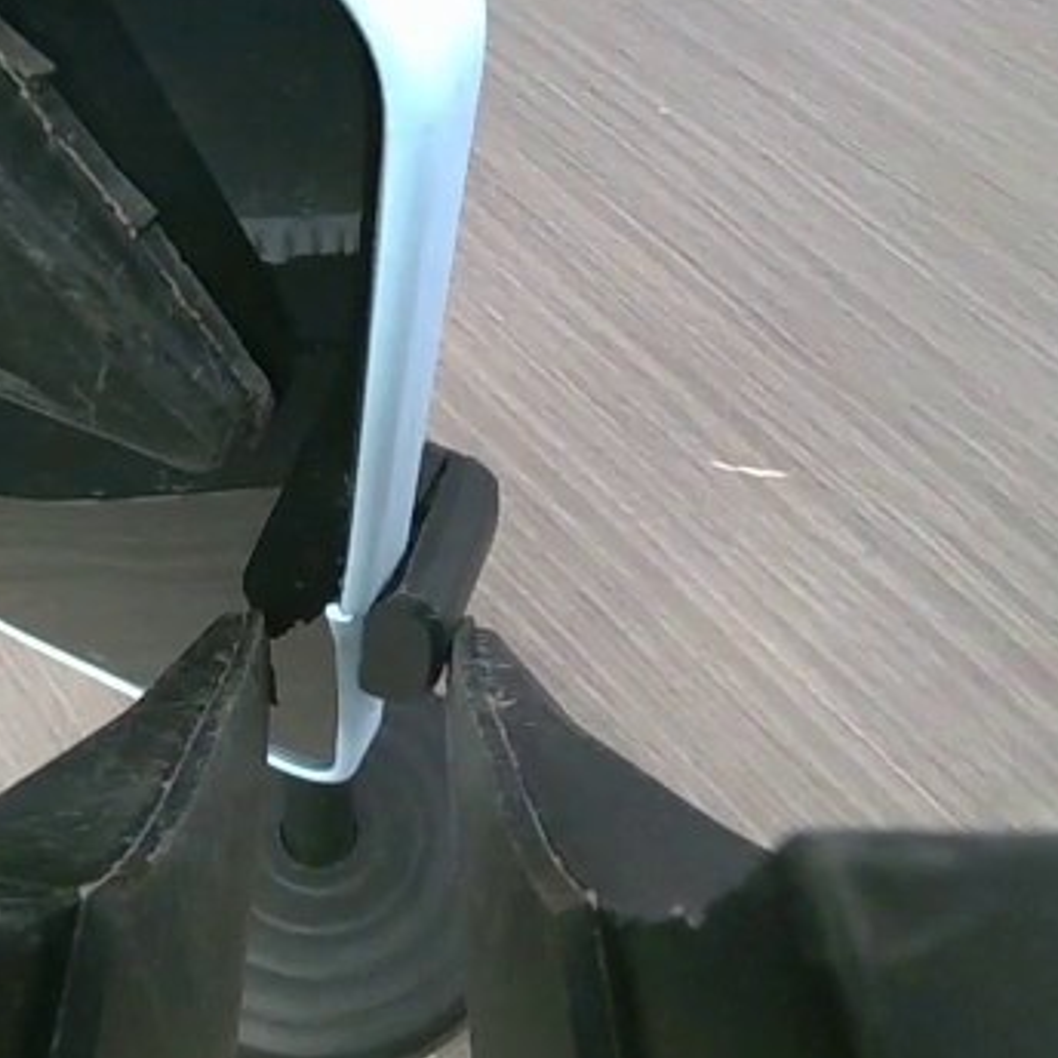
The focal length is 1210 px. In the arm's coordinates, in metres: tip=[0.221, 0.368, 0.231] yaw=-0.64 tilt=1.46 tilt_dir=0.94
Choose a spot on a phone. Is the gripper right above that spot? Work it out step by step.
Phone: pixel (256, 1)
Where the gripper would land: (351, 660)
Offset right in the picture ≈ 0.000 m
Offset up in the picture ≈ -0.002 m
Picture right, in the arm's axes = (cos(yaw), sin(yaw)) = (cos(-0.64), sin(-0.64)) = (0.802, -0.597)
Picture up, in the arm's axes = (-sin(yaw), cos(yaw)) = (0.597, 0.802)
Move = offset right · picture right + offset up · picture up = 0.000 · (0.802, -0.597) + (-0.002) · (0.597, 0.802) = (-0.001, -0.002) m
Target = tip + move = (0.221, 0.368) + (-0.001, -0.002) = (0.220, 0.366) m
Distance to move = √((-0.001)² + (-0.002)²) = 0.002 m
Lined up (within 0.02 m)? 0.002 < 0.02, so yes
